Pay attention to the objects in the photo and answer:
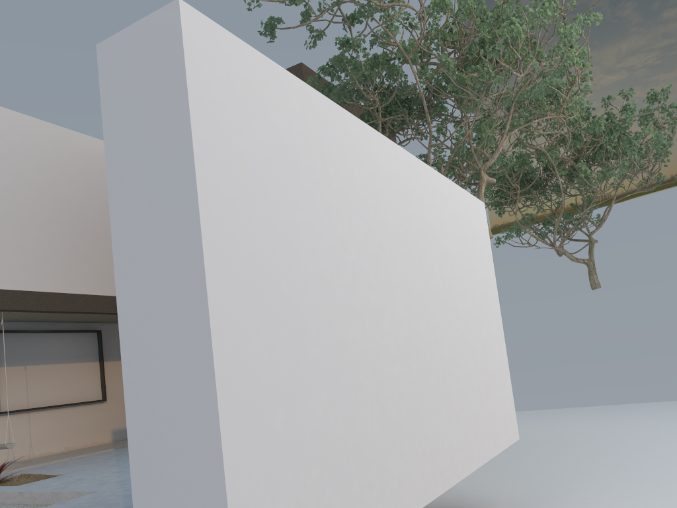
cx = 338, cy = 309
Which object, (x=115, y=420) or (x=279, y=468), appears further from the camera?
(x=115, y=420)

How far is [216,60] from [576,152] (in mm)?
12363

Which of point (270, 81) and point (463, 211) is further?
point (463, 211)

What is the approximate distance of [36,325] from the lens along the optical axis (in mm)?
9657

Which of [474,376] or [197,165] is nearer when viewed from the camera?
[197,165]

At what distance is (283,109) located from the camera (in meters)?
2.80

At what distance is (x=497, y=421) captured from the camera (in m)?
5.10

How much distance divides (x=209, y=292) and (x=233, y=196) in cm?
45

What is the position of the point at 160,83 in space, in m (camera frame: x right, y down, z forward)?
(-0.70, -0.88, 2.29)

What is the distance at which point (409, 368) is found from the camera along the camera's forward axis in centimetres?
362

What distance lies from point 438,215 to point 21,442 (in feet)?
25.8

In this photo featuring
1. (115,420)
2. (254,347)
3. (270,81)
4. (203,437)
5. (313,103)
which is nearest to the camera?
(203,437)

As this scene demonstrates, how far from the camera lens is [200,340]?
214 cm

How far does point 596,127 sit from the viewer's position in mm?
11940

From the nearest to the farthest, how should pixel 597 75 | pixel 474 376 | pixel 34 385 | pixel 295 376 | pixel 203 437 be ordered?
pixel 203 437 → pixel 295 376 → pixel 474 376 → pixel 34 385 → pixel 597 75

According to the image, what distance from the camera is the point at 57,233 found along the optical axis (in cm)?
1027

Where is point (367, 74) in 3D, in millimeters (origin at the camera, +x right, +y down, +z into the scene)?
(363, -2896, 7204)

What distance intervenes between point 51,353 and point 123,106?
8532 millimetres

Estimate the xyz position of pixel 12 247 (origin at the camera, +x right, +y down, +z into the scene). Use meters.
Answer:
(-5.31, -1.00, 9.50)

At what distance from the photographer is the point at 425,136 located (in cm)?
932

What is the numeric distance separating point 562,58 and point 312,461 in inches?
279

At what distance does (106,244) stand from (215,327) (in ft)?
32.5

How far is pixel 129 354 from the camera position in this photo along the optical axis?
91.6 inches
